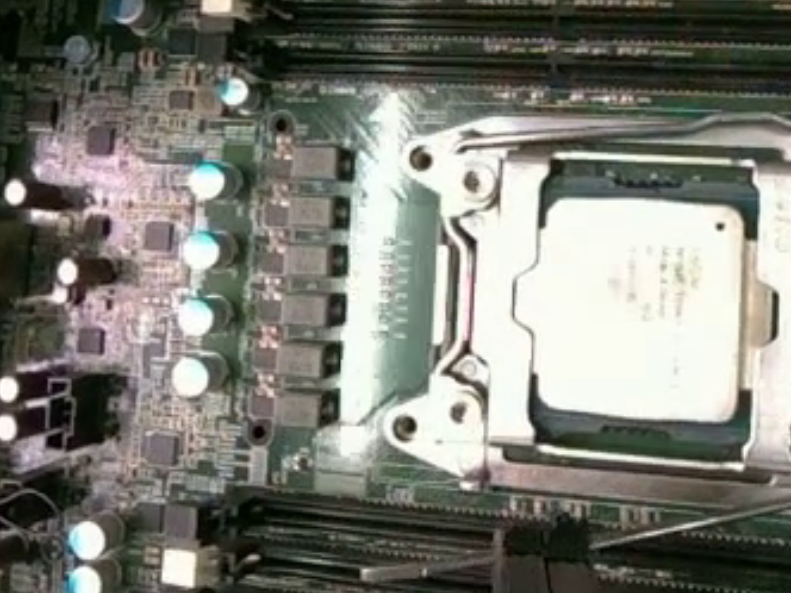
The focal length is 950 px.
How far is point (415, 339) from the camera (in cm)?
19.7
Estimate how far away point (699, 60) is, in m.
0.191
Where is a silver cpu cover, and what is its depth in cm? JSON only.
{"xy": [789, 203], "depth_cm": 18.1}
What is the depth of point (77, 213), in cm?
21.3
